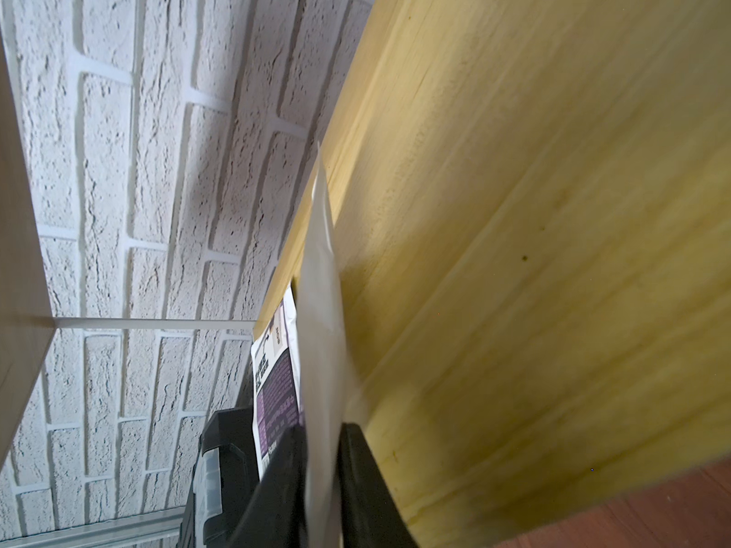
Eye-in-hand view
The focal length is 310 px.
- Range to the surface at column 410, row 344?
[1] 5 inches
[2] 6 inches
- 1
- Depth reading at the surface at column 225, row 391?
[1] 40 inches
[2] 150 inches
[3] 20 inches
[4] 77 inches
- 3
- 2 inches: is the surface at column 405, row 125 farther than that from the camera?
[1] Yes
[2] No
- 1
